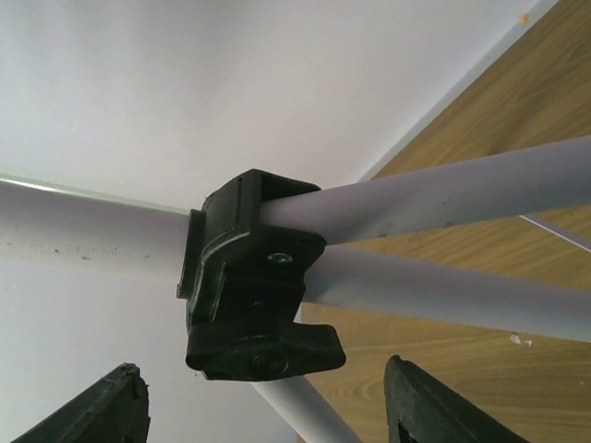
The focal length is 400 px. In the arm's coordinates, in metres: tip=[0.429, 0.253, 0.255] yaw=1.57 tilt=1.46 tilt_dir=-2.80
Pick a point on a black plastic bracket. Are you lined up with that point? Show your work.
Black plastic bracket: at (241, 283)
Going straight down, the gripper lands at: (267, 384)
Offset right in the picture ≈ 0.013 m (measured in the arm's xy plane; from this camera angle, the point appears left of the landing spot)
Offset up in the picture ≈ 0.018 m
Picture right, in the arm's axes = (cos(yaw), sin(yaw)) = (cos(1.57), sin(1.57)) = (0.001, 1.000)
Picture up, in the arm's axes = (-sin(yaw), cos(yaw)) = (-1.000, 0.001)
Move = offset right × picture right + offset up × picture up = 0.013 × (0.001, 1.000) + 0.018 × (-1.000, 0.001) = (-0.018, 0.013) m
Goal = tip + move = (0.429, 0.253) + (-0.018, 0.013) = (0.411, 0.266) m
Length of the move = √((-0.018)² + 0.013²) = 0.022 m
Lined up (within 0.02 m)? 0.022 ≥ 0.02, so no
